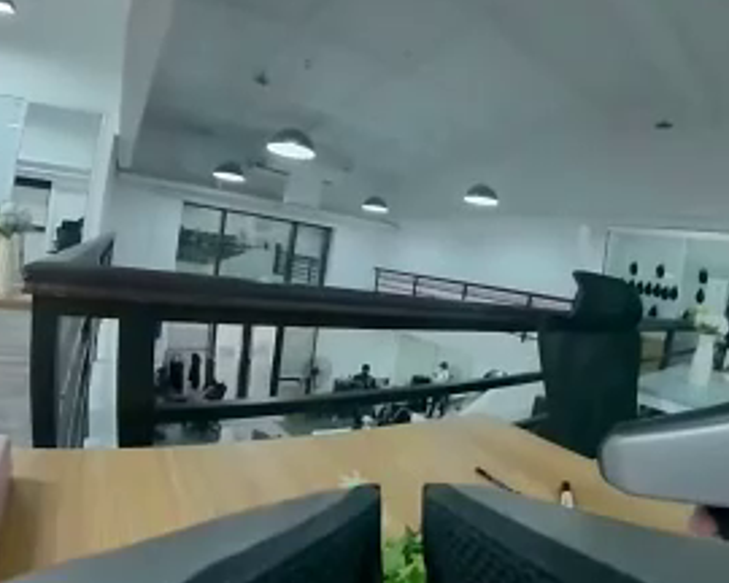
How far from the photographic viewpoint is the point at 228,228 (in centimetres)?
691.9

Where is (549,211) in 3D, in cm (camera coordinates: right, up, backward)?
(282.2, 123.4, -581.6)

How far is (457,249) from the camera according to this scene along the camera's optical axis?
7009mm

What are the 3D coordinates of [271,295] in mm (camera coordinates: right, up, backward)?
(-167, -7, -727)

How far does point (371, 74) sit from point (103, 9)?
10.569ft

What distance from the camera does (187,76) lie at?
5246 mm

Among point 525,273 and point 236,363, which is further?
point 236,363

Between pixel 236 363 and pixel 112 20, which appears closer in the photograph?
pixel 112 20

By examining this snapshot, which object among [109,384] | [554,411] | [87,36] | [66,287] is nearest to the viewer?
[66,287]

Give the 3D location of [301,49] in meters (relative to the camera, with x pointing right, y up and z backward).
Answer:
(-0.784, 2.854, -4.418)

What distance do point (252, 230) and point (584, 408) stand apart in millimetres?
6725

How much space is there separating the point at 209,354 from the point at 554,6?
301.56 inches

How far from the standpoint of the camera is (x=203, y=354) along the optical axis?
7.743 m

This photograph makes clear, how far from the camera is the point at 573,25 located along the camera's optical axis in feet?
10.260

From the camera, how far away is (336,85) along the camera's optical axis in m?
5.233

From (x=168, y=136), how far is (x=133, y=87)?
3799mm

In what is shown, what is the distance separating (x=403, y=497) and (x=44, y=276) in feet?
2.016

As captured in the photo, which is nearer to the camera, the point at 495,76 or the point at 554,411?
the point at 554,411

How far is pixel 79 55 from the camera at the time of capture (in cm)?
372.7

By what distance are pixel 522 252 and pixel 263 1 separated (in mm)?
5111

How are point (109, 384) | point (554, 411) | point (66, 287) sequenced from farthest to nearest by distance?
1. point (109, 384)
2. point (554, 411)
3. point (66, 287)

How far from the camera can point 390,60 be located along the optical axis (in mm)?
4444

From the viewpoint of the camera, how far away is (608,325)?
3.750ft
